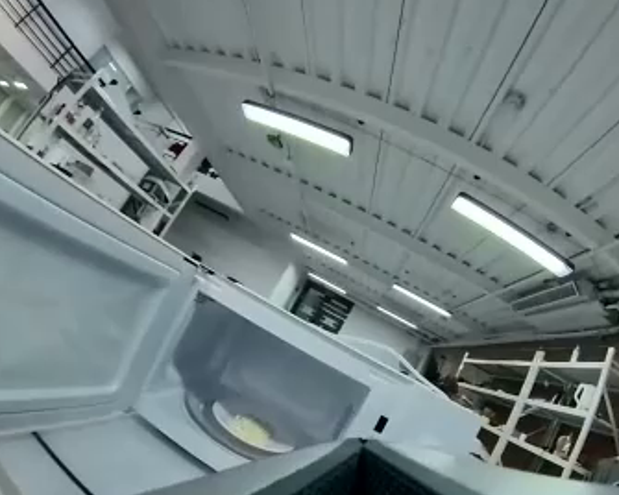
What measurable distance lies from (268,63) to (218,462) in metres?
2.936

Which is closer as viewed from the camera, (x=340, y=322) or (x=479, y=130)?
(x=479, y=130)

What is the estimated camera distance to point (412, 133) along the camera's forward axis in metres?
2.056

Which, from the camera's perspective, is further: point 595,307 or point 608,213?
point 595,307

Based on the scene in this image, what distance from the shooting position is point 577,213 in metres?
1.642

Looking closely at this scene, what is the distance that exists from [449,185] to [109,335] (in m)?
2.770

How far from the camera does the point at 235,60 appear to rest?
8.603 ft

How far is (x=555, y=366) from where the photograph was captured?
1843mm

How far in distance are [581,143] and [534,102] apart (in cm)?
41.6

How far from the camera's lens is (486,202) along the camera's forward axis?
2316 mm

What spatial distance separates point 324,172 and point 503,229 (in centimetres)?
228.3

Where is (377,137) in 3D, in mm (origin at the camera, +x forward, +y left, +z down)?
(2544, -608, -1044)

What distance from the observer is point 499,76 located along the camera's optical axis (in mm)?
1406

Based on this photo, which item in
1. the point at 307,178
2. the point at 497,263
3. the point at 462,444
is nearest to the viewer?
the point at 462,444

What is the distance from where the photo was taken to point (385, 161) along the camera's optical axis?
9.102 ft

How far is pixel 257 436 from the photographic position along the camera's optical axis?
0.369m

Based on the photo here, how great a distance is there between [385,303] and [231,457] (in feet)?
13.798

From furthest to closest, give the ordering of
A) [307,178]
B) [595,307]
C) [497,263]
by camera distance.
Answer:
[307,178] > [497,263] > [595,307]

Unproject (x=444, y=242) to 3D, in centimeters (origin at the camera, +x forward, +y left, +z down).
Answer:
(331.3, -170.2, -10.4)

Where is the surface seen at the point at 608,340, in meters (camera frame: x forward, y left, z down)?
(1.854, -3.201, 0.854)

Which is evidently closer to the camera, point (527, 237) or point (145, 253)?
point (145, 253)

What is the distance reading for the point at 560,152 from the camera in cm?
147.1

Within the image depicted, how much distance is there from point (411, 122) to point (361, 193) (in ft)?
4.880
